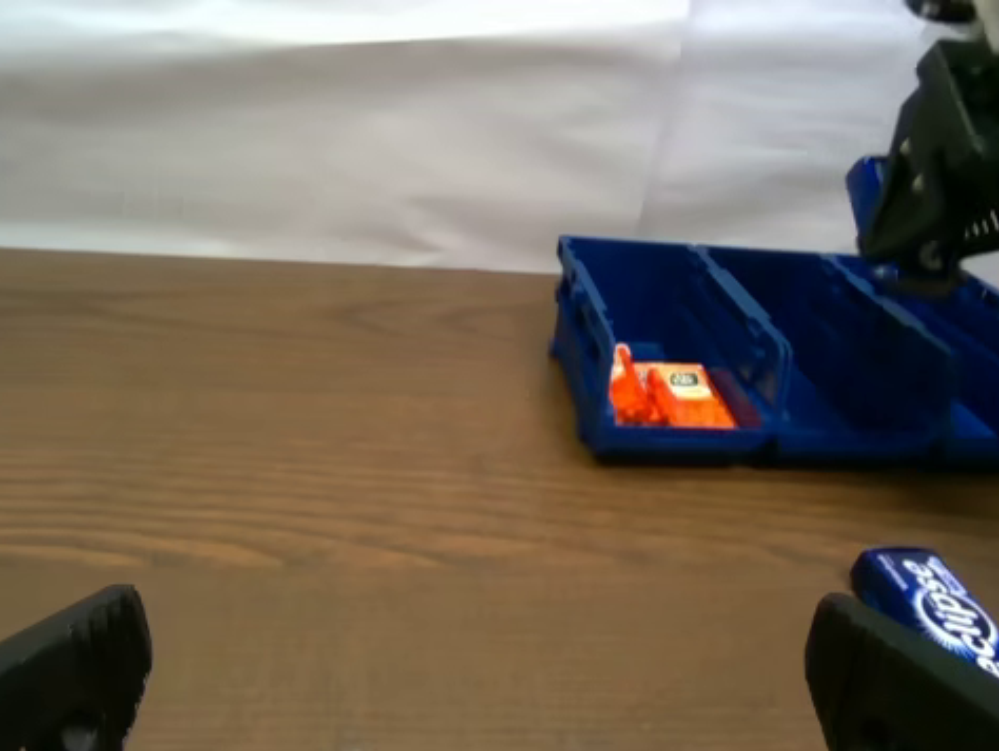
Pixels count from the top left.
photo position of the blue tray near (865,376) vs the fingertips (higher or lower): higher
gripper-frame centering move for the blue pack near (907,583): 18.7 centimeters to the right, 14.1 centimeters down
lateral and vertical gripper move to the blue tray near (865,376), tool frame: 23.7 centimeters to the right, 11.8 centimeters down
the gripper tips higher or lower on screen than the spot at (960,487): lower
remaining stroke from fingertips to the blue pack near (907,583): 17.2 centimeters
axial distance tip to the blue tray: 33.8 centimeters
